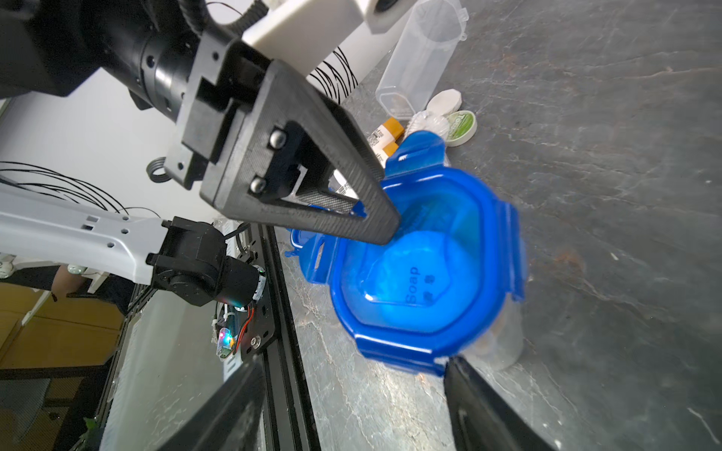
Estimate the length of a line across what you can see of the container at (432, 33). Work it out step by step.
Real size ≈ 8.1 cm
Edges: (396, 45), (445, 67)
Size in the image = √((445 - 396)² + (67 - 45)²) = 54 px
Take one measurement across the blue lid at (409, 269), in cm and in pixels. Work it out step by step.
Real size ≈ 8.3 cm
Edges: (347, 329), (491, 192)
Size in the image = √((491 - 347)² + (329 - 192)²) = 199 px
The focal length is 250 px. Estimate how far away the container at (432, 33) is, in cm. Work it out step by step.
Distance = focal length · real size / size in the image = 250 · 8.1 / 54 = 37.5 cm
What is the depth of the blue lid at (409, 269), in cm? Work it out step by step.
Distance = focal length · real size / size in the image = 250 · 8.3 / 199 = 10.4 cm
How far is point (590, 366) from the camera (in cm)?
16.4
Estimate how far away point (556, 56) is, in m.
0.28
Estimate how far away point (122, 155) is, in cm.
51.3
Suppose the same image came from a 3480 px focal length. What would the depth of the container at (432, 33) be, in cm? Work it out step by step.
Distance = focal length · real size / size in the image = 3480 · 8.1 / 54 = 522.0 cm
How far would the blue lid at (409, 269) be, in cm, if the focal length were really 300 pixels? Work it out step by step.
Distance = focal length · real size / size in the image = 300 · 8.3 / 199 = 12.5 cm
